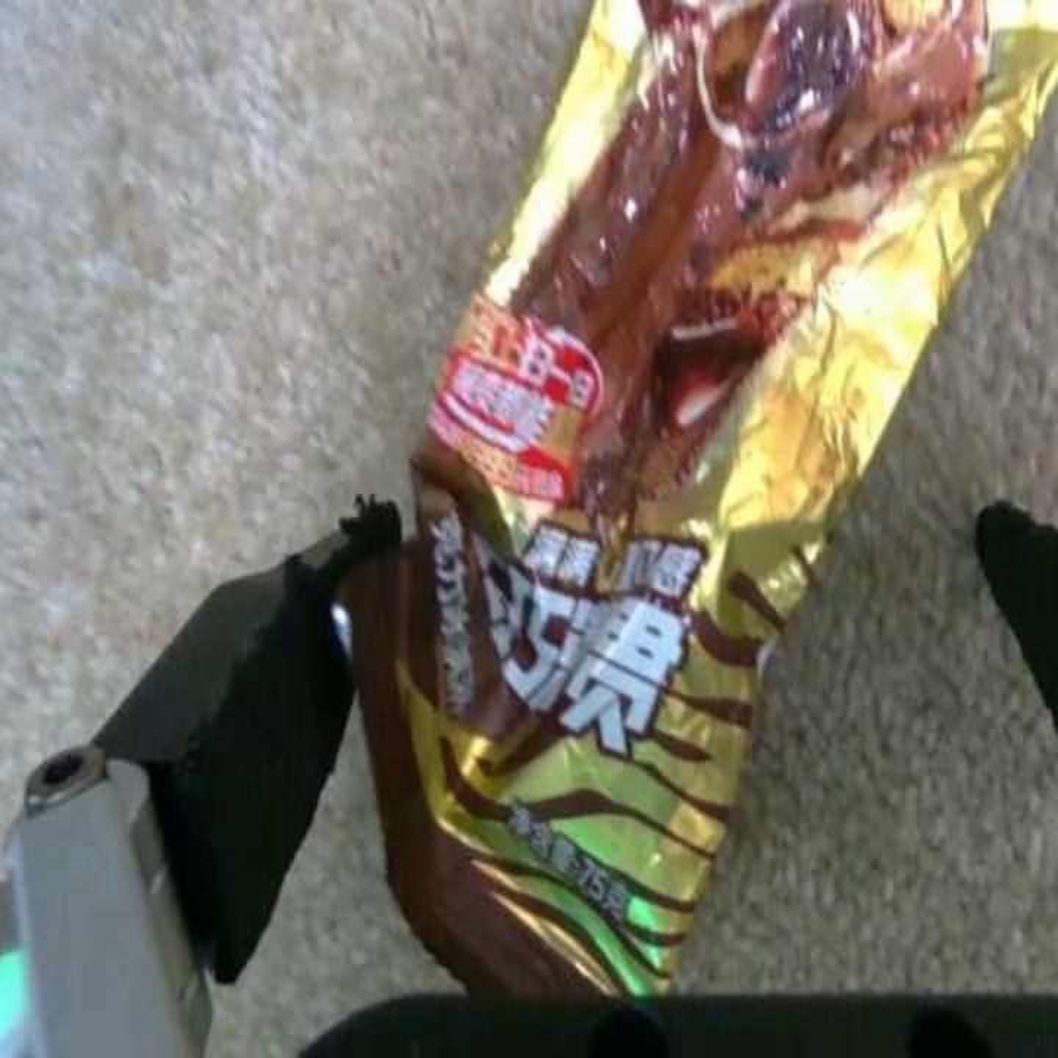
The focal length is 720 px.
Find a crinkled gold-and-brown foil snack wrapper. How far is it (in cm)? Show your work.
Pixel: (663, 484)
Edges: (449, 350), (833, 517)
Size in pixels = sqrt((833 - 449)^2 + (517 - 350)^2) = 419 px
True size: about 5.9 cm
Depth = focal length * true size / size in pixels = 720 * 5.9 / 419 = 10.1 cm
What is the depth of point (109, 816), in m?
0.07
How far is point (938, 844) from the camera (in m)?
0.11
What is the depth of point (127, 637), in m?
0.13
